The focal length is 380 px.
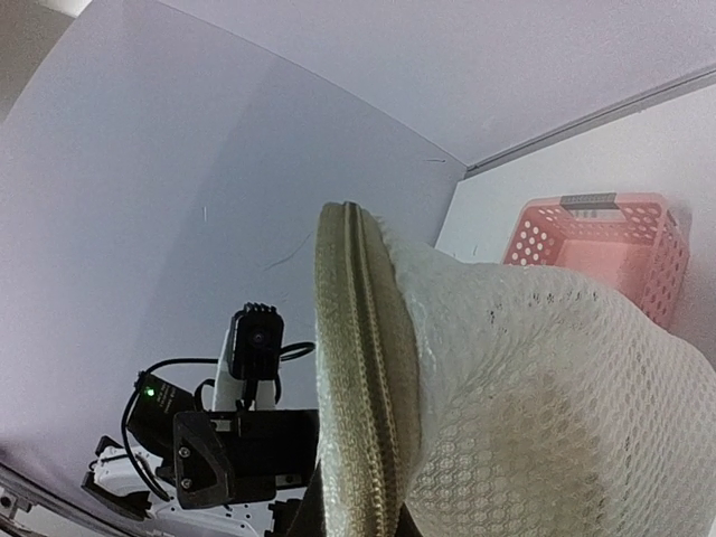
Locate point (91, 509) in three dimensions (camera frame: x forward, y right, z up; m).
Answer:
(0.550, -0.526, -0.487)

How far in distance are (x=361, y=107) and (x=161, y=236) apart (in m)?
0.502

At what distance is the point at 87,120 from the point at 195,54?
0.863 feet

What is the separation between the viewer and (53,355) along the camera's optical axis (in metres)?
0.564

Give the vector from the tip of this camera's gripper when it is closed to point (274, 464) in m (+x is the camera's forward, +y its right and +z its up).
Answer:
(0.144, -0.053, -0.083)

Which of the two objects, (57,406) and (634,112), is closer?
(634,112)

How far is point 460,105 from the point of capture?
667mm

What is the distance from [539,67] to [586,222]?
0.919ft

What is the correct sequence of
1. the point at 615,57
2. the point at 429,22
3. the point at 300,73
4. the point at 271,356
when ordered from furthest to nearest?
the point at 300,73
the point at 429,22
the point at 615,57
the point at 271,356

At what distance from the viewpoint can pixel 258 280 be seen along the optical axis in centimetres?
71.1

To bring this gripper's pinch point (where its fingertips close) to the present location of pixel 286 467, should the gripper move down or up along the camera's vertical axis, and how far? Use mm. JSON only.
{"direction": "down", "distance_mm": 87}

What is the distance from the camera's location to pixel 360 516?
6.0 cm

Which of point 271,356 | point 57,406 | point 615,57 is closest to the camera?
point 271,356

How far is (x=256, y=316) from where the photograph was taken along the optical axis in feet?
0.854

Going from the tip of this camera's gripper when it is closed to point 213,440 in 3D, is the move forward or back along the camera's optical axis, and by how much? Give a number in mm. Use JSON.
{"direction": "forward", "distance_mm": 103}

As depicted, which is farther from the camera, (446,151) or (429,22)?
(446,151)

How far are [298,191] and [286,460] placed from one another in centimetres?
58.1

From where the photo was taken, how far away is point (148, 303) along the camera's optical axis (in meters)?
0.638

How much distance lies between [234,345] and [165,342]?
1.561ft

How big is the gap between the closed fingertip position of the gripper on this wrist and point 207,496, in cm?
14.7

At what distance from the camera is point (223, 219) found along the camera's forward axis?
69.3 centimetres

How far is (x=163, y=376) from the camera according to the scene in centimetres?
63.7

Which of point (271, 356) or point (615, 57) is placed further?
point (615, 57)

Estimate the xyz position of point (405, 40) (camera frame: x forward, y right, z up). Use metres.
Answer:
(0.569, 0.094, 0.388)

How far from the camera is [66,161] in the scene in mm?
586

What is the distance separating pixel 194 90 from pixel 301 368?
1.973ft

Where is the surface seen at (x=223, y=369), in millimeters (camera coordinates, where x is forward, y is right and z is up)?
(260, -91, -72)
